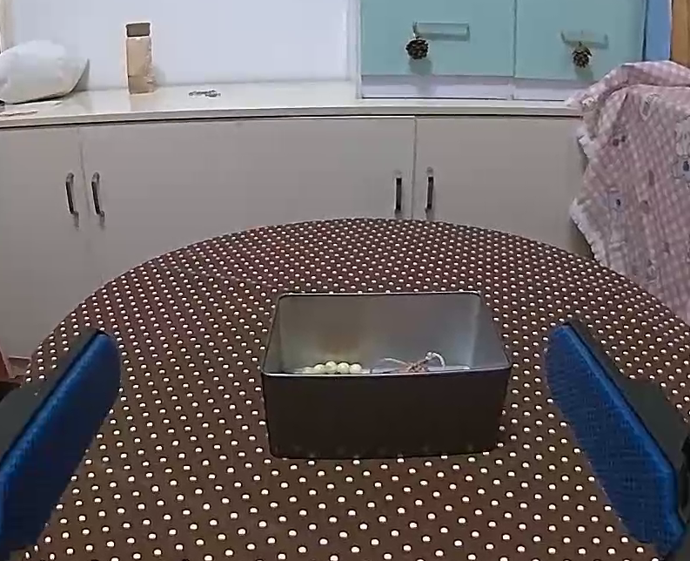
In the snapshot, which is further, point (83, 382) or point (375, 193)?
point (375, 193)

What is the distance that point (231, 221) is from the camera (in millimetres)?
1168

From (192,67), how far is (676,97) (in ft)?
4.17

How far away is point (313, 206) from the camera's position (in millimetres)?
1162

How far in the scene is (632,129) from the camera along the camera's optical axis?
1023mm

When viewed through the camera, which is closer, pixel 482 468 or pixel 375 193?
pixel 482 468

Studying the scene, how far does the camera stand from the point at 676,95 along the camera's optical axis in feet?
3.05

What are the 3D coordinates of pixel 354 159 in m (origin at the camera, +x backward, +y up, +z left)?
(-1.122, 0.254, -0.021)

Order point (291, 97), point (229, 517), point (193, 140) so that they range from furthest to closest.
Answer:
point (291, 97) → point (193, 140) → point (229, 517)

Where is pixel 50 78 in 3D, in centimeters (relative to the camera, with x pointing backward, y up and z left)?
(-125.1, 52.3, 81.6)

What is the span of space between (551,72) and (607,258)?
0.46m

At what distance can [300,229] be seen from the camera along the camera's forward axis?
645 millimetres

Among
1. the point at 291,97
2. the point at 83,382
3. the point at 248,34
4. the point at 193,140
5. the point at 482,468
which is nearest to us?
the point at 83,382

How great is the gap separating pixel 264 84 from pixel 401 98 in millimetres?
435

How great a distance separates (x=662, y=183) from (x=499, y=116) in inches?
15.11

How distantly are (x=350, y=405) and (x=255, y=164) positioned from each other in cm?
89.7

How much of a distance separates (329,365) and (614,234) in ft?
3.25

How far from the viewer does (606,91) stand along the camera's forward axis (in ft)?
3.50

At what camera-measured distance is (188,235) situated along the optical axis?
3.868 feet

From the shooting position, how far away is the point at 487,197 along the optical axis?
117.5 centimetres

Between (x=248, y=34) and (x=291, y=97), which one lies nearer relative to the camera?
(x=291, y=97)

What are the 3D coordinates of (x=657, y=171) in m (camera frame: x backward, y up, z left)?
(-0.947, 0.195, -0.635)

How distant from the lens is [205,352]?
1.368 ft
